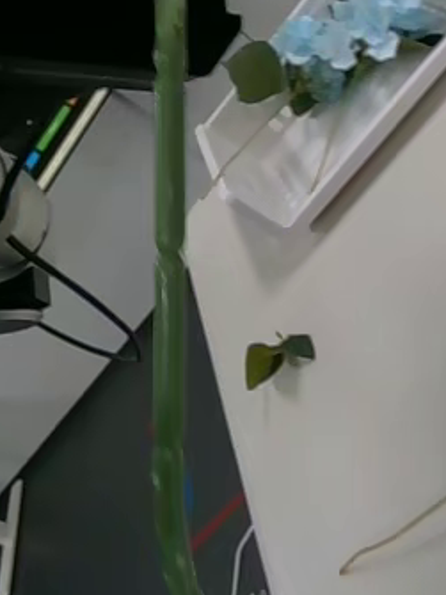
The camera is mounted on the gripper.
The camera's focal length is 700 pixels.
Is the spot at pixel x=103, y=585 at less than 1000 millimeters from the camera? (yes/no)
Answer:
no
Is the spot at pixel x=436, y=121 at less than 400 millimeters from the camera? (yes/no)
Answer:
no
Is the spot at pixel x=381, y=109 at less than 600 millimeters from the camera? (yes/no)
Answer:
no
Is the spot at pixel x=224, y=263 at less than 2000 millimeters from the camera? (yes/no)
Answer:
yes
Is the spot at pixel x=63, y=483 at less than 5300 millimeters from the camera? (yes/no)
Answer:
yes
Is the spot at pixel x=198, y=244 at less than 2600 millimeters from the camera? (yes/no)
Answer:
yes
